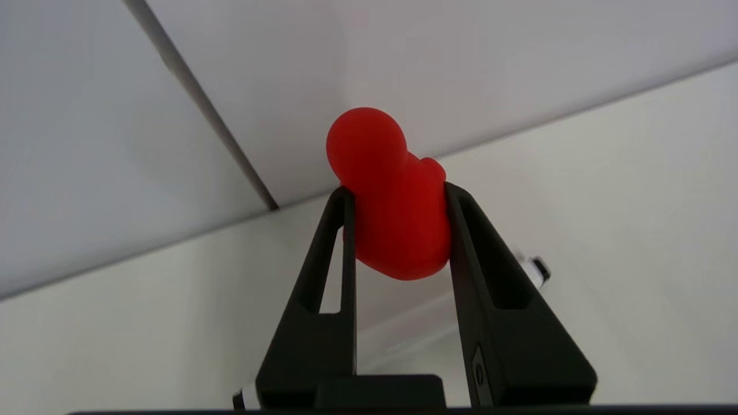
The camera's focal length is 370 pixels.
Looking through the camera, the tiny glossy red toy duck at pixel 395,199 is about 11 centimeters away.
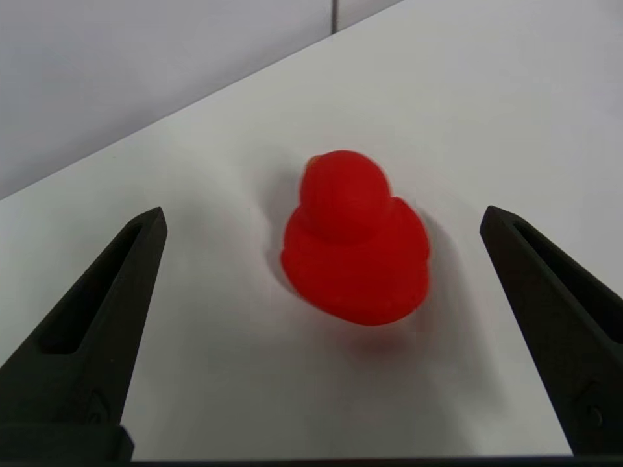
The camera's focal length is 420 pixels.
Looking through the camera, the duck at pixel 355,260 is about 13 centimeters away.
